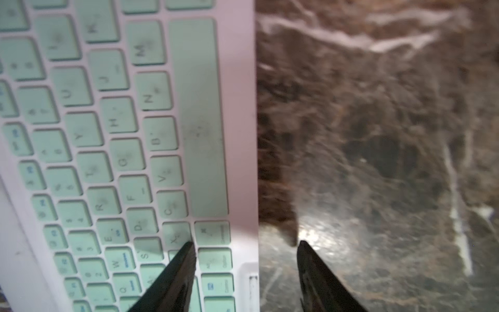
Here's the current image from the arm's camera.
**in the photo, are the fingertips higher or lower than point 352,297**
higher

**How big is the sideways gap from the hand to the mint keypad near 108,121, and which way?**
left: 6.1 cm

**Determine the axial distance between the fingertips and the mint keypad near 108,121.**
1.3 cm

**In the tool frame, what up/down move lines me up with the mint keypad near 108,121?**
up: 6.4 cm

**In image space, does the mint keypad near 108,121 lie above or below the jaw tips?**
above

